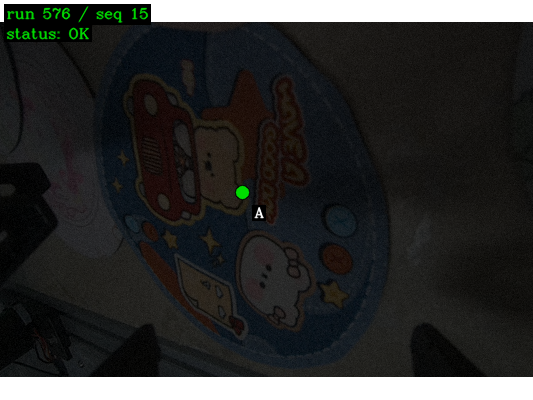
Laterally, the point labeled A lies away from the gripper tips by 0.022 m left.
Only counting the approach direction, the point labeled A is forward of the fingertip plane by 0.063 m.
